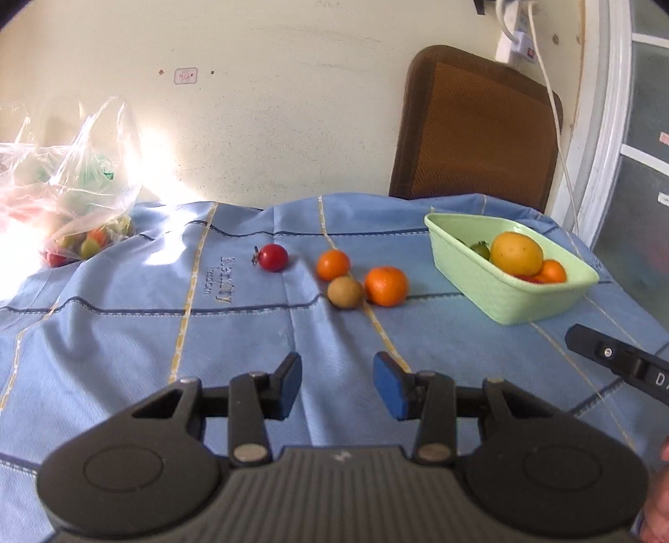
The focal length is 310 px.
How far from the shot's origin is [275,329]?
222mm

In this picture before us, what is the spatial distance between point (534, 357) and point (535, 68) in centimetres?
54.7

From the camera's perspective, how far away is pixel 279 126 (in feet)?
1.290

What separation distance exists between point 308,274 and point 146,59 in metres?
0.389

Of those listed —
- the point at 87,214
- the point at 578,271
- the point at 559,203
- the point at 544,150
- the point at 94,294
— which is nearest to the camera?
the point at 94,294

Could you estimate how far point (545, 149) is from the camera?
48.0 centimetres

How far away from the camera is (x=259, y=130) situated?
38.9 cm

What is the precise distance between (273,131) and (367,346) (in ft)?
1.108

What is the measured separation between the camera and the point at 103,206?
0.846 ft

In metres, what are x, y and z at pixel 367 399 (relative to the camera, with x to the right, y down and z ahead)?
(0.015, 0.066, 0.176)

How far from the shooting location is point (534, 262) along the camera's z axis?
284 millimetres

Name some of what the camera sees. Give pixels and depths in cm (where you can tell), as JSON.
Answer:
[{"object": "big yellow fruit", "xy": [517, 253], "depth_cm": 28.7}, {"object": "white cable", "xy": [556, 125]}, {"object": "clear plastic bag", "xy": [71, 201]}, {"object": "red tomato", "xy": [273, 257], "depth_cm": 28.6}, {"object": "brownish kiwi", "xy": [345, 293], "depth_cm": 24.3}, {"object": "blue tablecloth", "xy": [126, 334], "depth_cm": 19.1}]

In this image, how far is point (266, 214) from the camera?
1.363 ft

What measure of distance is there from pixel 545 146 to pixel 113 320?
2.352 feet

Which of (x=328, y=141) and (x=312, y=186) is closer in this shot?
(x=328, y=141)

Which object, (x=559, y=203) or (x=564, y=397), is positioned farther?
(x=559, y=203)

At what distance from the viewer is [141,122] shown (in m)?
0.330

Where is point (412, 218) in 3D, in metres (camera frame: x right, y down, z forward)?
(0.099, -0.097, 0.422)
